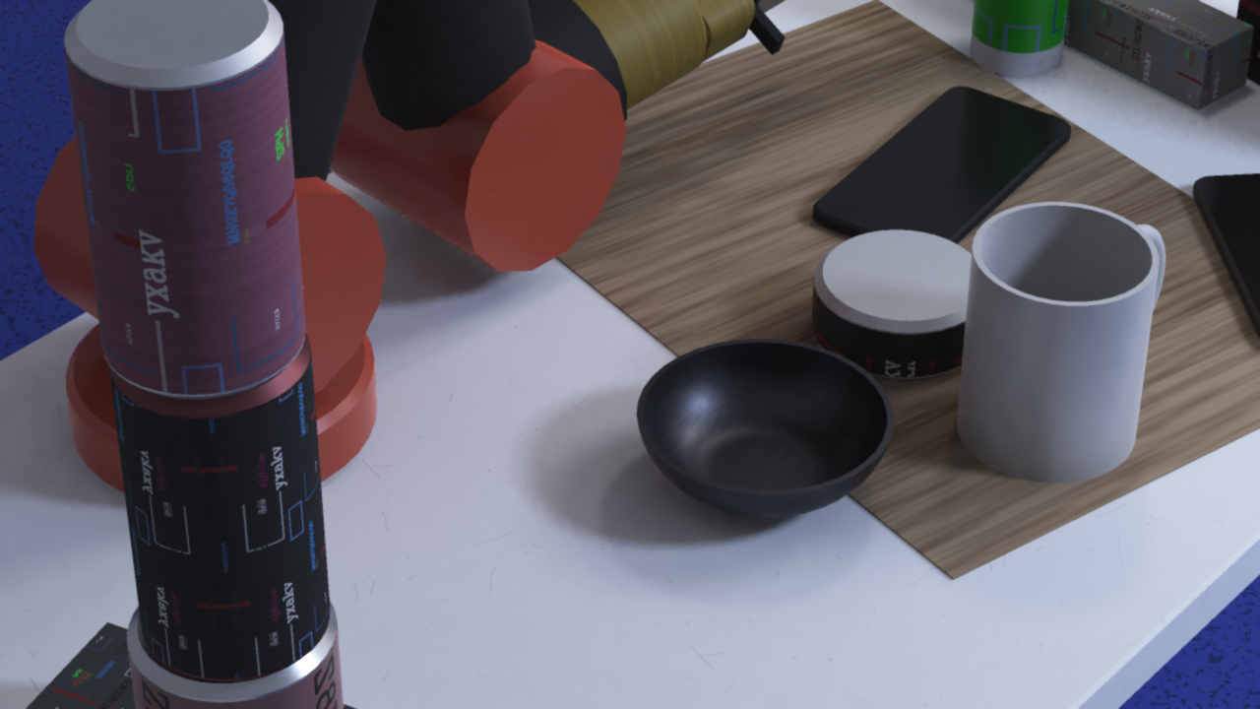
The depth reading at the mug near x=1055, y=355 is 1.29 m.
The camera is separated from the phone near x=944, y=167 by 1.53 m.
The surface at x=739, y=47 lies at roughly 1.65 m from the camera.
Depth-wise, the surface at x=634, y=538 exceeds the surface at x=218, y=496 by 0.34 m.
